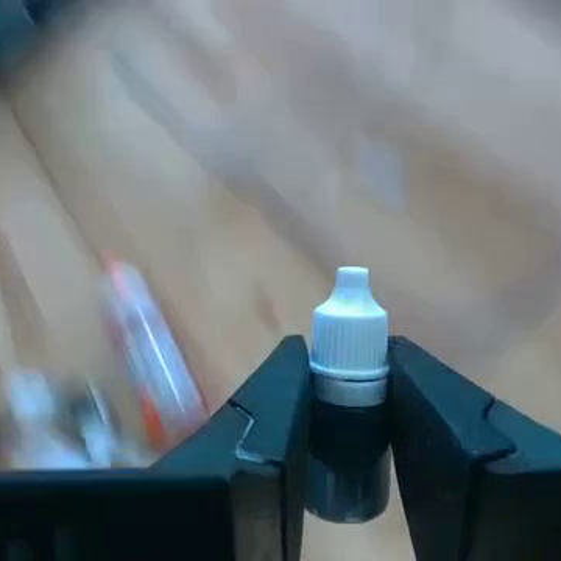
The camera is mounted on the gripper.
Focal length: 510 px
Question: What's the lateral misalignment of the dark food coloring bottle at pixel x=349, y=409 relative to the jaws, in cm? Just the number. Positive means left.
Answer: 0.3

